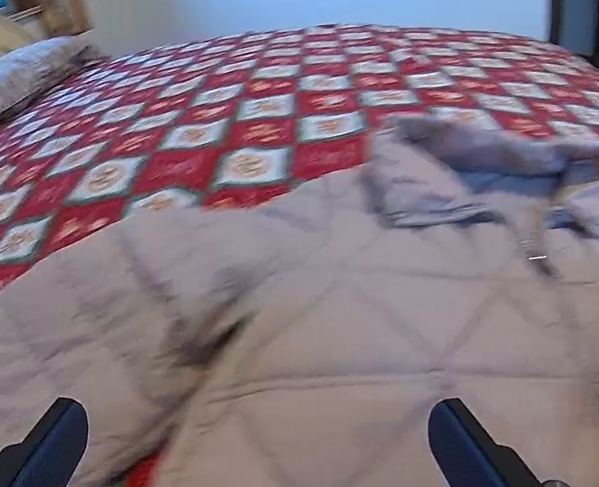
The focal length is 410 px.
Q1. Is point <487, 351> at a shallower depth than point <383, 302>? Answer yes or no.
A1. yes

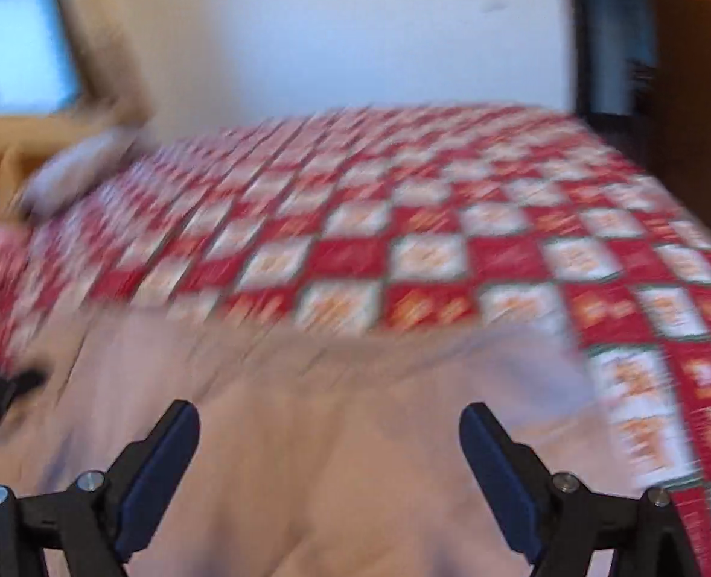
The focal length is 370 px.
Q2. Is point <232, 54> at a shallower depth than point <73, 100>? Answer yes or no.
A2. no

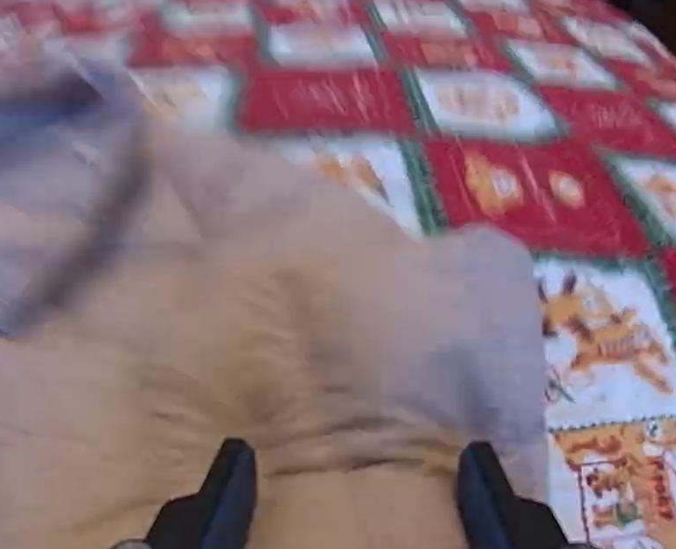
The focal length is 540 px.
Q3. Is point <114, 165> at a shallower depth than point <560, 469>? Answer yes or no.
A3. no

